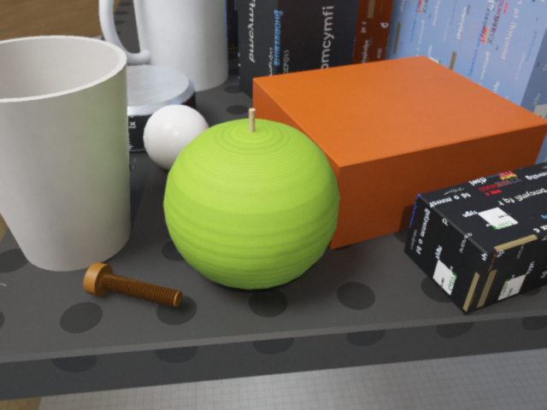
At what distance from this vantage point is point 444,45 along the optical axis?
1.189 ft

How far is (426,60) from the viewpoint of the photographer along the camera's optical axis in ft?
1.176

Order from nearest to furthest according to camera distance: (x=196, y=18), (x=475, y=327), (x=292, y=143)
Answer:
(x=292, y=143) → (x=475, y=327) → (x=196, y=18)

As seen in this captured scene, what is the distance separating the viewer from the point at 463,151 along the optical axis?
0.870 feet

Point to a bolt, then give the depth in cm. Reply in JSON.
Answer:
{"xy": [107, 282], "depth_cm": 23.1}

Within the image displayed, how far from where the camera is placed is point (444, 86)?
0.319 m

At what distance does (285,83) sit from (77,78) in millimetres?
126

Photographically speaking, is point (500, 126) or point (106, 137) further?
point (500, 126)

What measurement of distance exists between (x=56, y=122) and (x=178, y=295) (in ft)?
0.295

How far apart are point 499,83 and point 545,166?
0.248 ft

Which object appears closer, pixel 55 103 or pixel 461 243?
pixel 55 103

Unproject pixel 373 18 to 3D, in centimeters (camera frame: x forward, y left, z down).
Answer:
(41.0, -8.2, -15.4)

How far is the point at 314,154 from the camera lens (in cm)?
21.6

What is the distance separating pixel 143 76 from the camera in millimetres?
370

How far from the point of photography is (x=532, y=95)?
11.99 inches

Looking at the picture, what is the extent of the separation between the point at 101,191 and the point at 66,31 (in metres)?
3.399

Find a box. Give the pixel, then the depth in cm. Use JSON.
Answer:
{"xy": [398, 134], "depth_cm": 26.3}

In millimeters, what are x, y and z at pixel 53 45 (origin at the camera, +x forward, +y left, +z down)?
(248, 110, -80)

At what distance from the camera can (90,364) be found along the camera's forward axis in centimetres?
21.5
